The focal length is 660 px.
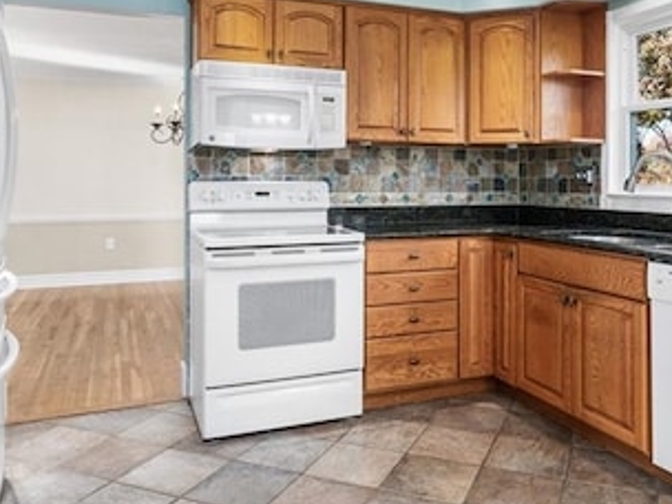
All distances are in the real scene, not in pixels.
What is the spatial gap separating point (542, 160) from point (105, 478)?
2881 mm

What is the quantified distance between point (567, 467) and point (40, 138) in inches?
252

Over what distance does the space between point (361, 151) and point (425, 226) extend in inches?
22.8

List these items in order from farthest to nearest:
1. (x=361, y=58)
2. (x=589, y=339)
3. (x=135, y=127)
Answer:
(x=135, y=127) → (x=361, y=58) → (x=589, y=339)

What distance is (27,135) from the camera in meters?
7.18

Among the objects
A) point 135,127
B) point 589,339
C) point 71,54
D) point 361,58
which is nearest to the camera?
point 589,339

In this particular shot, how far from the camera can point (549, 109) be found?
3.59 meters

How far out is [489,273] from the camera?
11.8 ft

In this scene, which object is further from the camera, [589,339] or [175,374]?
[175,374]

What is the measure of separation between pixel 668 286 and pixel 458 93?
1.75 metres

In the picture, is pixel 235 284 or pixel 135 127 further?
pixel 135 127

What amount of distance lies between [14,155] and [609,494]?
2.44m

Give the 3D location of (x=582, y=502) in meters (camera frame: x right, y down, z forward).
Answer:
(0.90, 0.90, 2.45)

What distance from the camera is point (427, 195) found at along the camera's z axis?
4020 mm

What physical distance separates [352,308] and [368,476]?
32.9 inches

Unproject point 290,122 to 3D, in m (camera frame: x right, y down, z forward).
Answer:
(-0.22, -0.67, 3.35)

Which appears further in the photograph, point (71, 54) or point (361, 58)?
point (71, 54)

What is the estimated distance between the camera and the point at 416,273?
346cm

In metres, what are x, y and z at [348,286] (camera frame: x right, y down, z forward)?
(0.07, 0.16, 3.28)

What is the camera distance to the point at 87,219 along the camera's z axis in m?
7.43

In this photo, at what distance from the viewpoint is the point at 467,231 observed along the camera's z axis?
140 inches

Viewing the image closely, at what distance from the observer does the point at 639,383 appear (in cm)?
260

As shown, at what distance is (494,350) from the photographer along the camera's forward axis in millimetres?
3630
